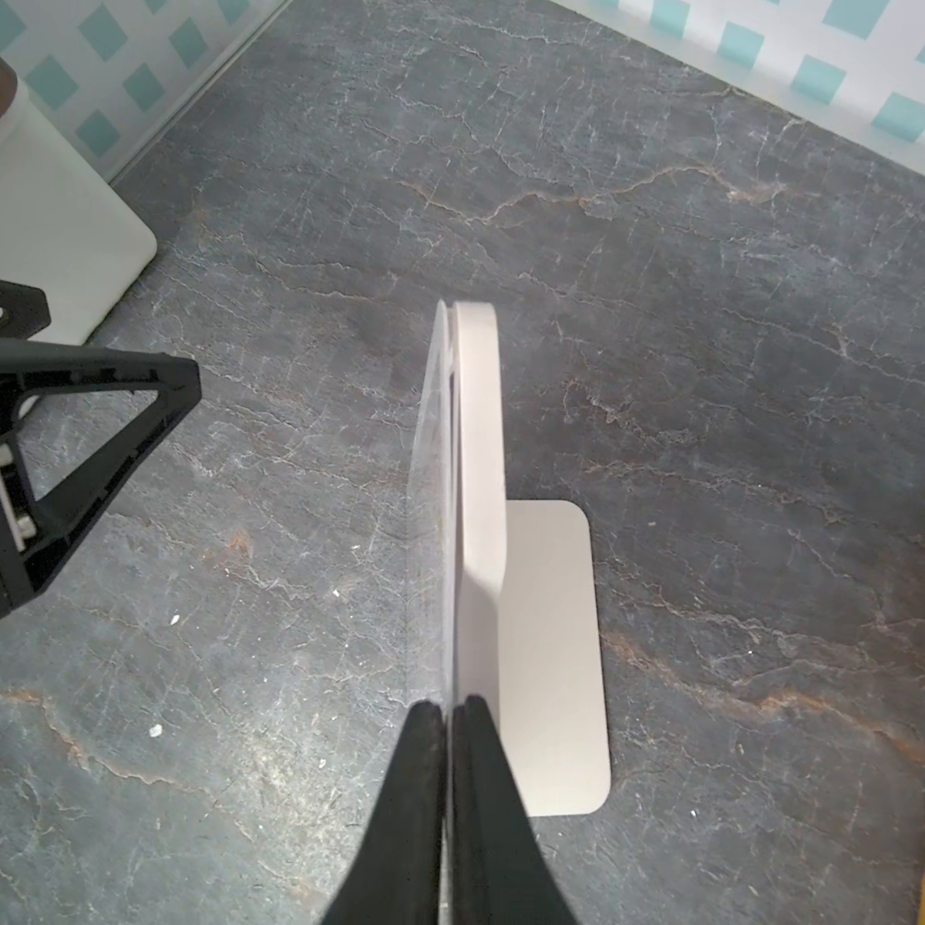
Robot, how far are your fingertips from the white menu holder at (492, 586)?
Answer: 32 mm.
